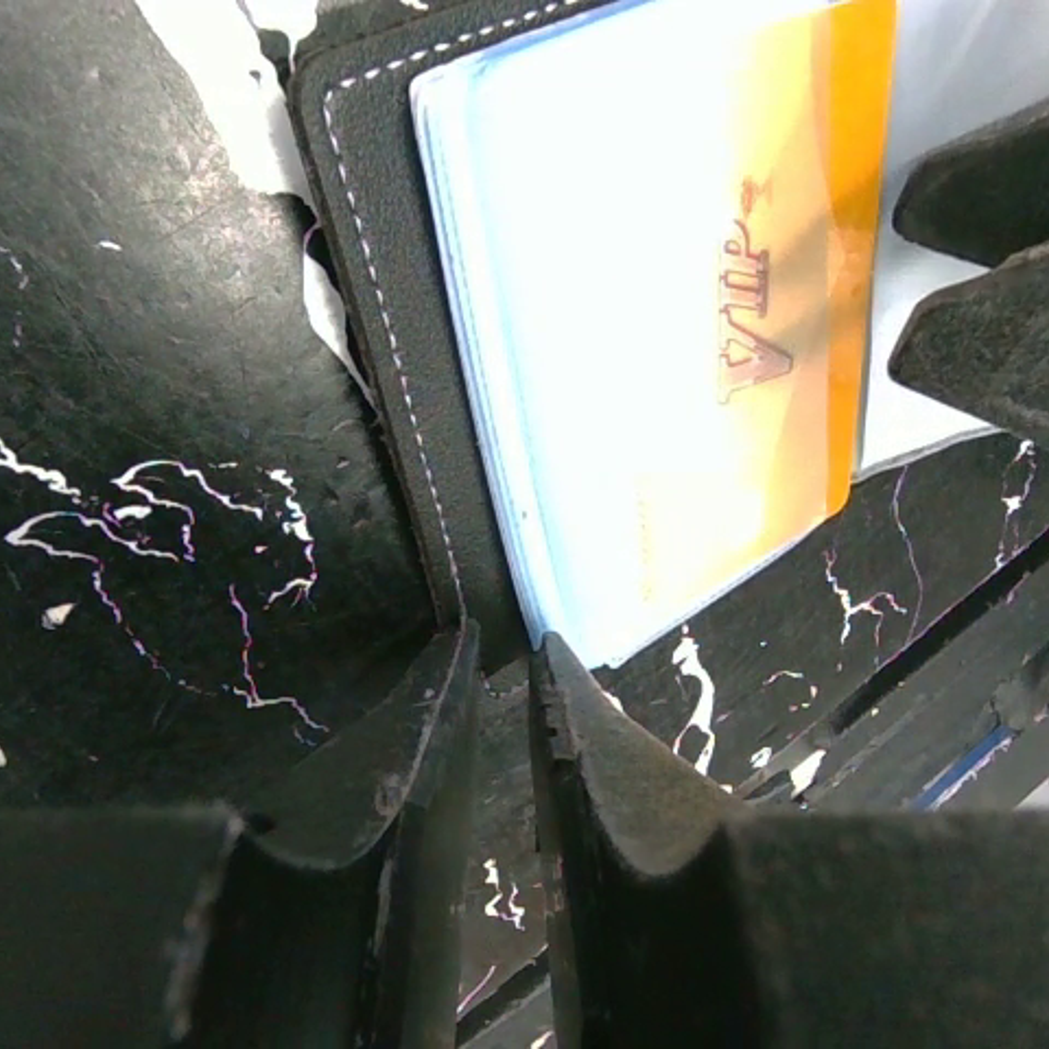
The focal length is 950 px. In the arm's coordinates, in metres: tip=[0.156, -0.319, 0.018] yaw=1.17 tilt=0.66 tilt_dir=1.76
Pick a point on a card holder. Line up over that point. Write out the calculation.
Card holder: at (352, 110)
Going straight down, the gripper lands at: (496, 646)
Error right in the picture ~ -0.019 m
Error up in the picture ~ 0.079 m
Picture right, in the arm's axes = (cos(yaw), sin(yaw)) = (cos(1.17), sin(1.17)) = (0.390, 0.921)
Picture up, in the arm's axes = (-sin(yaw), cos(yaw)) = (-0.921, 0.390)
Move = error right * picture right + error up * picture up = -0.019 * (0.390, 0.921) + 0.079 * (-0.921, 0.390) = (-0.080, 0.013) m
Goal = tip + move = (0.156, -0.319) + (-0.080, 0.013) = (0.076, -0.306) m
Distance to move = sqrt((-0.080)**2 + 0.013**2) = 0.081 m
Lined up before the move (within 0.02 m)? 0.081 >= 0.02, so no
